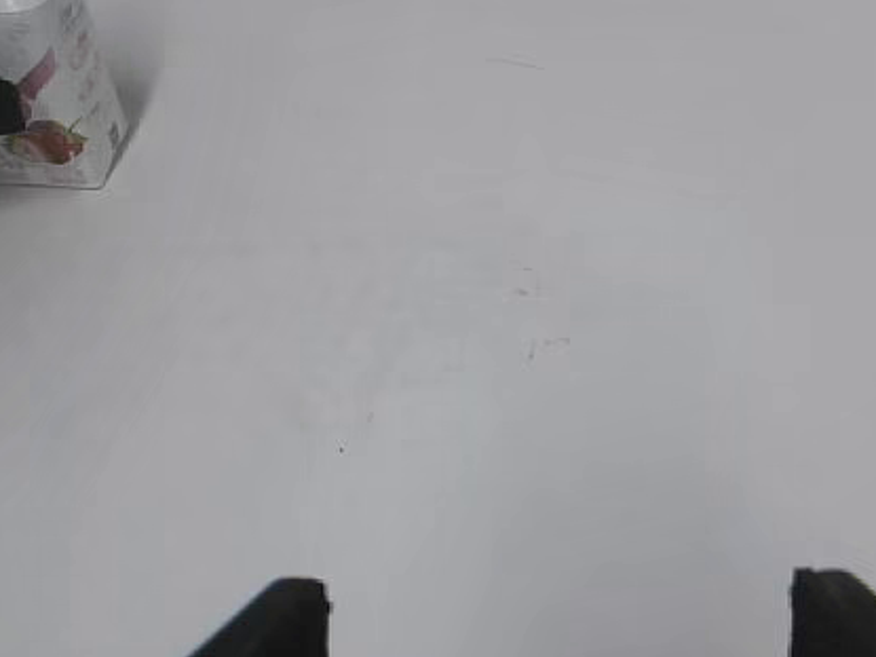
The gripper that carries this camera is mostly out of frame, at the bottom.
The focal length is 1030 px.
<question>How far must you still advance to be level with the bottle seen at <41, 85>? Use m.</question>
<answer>~0.389 meters</answer>
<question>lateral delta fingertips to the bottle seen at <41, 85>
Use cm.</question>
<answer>left: 22.3 centimeters</answer>
